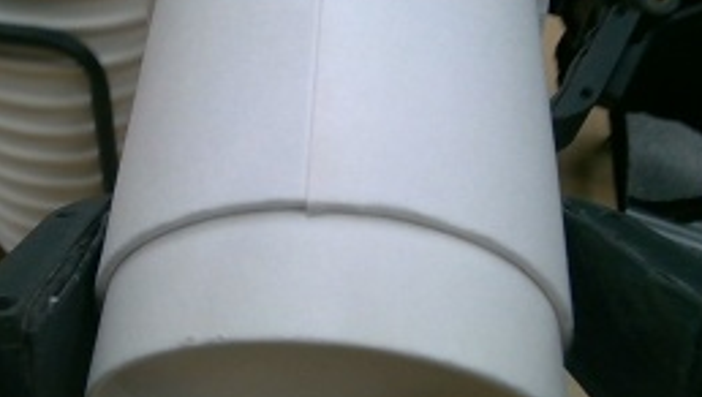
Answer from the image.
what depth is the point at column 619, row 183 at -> ~385 millimeters.
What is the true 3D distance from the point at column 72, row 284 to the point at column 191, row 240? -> ~20 millimeters.
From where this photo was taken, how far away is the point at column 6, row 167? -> ~199 millimeters.
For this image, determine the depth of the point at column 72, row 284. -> ~71 millimeters.
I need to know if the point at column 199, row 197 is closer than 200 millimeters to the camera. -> Yes.
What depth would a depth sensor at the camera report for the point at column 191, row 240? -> ~63 millimeters.
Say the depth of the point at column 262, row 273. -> ~59 millimeters.
